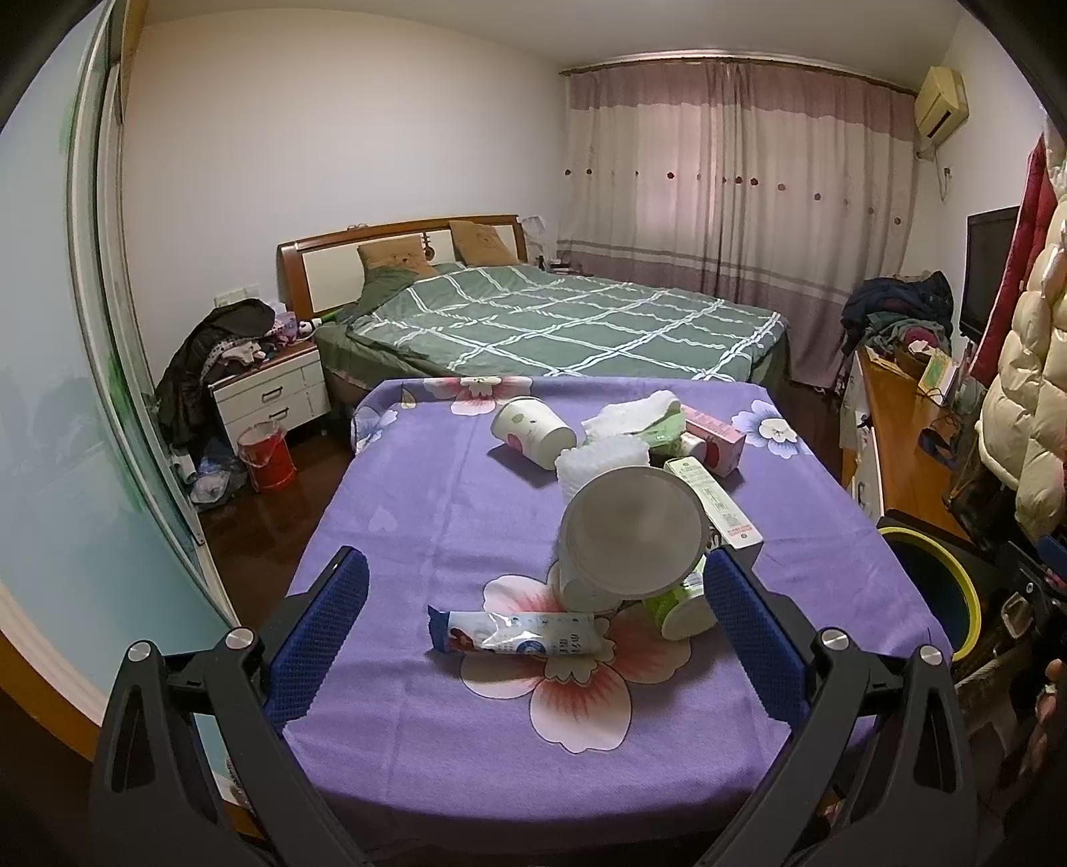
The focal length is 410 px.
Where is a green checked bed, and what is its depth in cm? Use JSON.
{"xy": [567, 327], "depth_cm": 162.5}
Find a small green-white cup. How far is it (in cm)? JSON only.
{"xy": [681, 611], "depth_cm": 24.8}
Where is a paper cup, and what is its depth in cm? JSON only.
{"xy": [531, 431], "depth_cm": 45.9}
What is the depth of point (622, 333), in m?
1.558
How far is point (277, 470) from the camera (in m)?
1.580
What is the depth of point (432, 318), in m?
1.815
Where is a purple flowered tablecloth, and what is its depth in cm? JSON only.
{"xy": [414, 507], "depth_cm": 41.5}
